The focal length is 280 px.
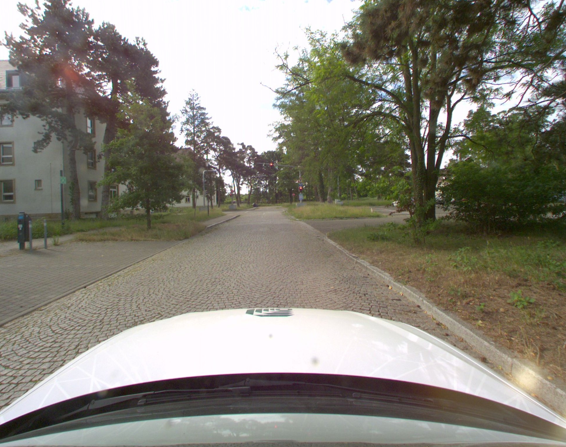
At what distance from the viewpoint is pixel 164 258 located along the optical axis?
8229 mm

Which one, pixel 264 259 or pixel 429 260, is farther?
pixel 264 259

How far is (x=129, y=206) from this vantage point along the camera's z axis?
15975mm

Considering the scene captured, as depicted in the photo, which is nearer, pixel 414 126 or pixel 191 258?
pixel 191 258

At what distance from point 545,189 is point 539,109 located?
3.17 meters

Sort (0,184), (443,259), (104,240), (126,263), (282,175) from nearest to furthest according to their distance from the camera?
(443,259) < (126,263) < (104,240) < (0,184) < (282,175)

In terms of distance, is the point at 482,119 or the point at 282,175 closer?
the point at 482,119

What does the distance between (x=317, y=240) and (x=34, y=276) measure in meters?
8.80

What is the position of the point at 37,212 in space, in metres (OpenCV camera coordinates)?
(-22.49, -0.97, 24.46)

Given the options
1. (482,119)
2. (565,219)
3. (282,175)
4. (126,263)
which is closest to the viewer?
(126,263)

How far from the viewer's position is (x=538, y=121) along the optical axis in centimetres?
766

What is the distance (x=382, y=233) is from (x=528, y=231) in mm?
4308

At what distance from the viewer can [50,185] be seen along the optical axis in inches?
957

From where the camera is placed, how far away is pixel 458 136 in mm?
11189

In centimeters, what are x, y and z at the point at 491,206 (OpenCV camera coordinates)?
(644, -56, 928)

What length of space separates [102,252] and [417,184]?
442 inches

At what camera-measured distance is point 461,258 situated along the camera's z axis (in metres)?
4.85

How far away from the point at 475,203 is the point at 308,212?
57.3 ft

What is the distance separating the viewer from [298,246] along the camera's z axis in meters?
9.81

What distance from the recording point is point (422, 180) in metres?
9.73

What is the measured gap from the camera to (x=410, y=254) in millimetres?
6148

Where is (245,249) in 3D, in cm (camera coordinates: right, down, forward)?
(-127, 81, 926)

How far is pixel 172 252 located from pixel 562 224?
11985mm
